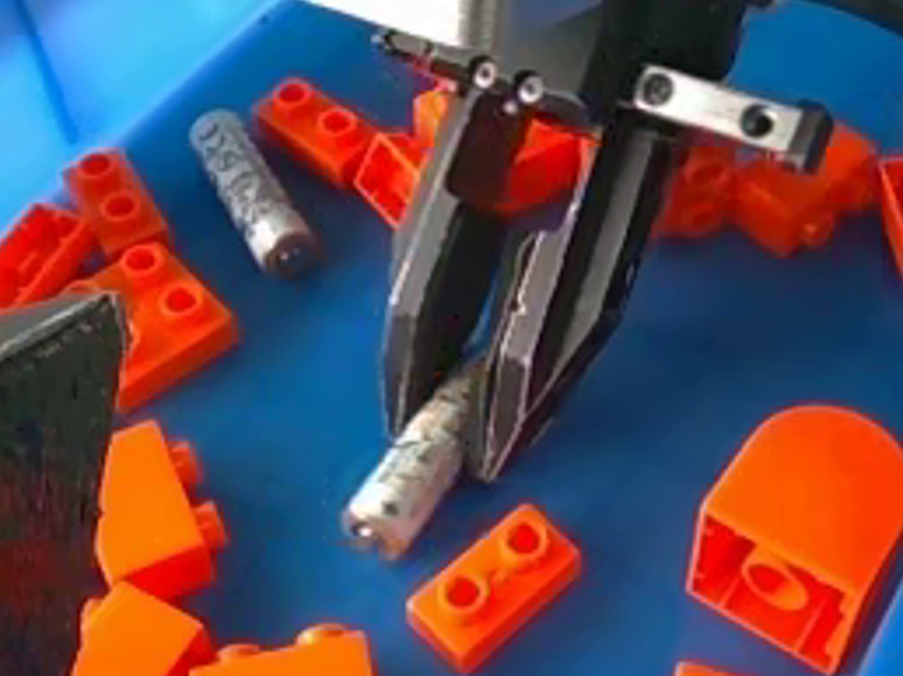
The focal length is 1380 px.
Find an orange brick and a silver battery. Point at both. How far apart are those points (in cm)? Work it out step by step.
Orange brick: pixel (495, 590), depth: about 23.6 cm
Silver battery: pixel (260, 208), depth: about 29.0 cm
Difference across the image: about 8.4 cm
Depth difference = 29.0 - 23.6 = 5.4 cm
Distance = sqrt(difference across the image^2 + depth difference^2) = sqrt(8.4^2 + 5.4^2) = 10.0 cm
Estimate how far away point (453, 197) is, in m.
0.253
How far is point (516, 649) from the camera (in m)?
0.237
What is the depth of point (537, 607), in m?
0.240
